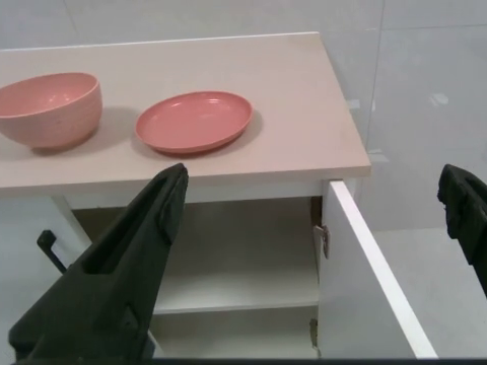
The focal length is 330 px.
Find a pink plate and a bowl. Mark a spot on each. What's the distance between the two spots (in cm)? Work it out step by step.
Pink plate: pixel (194, 122), depth ≈ 49.8 cm
Bowl: pixel (45, 121), depth ≈ 39.8 cm
Gap across the image ≈ 15.3 cm
Depth gap = 49.8 - 39.8 = 10.0 cm
Total distance = √(gap across the image² + depth gap²) = √(15.3² + 10.0²) = 18.3 cm
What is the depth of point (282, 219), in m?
0.802
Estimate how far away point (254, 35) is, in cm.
80.2
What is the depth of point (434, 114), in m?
1.036
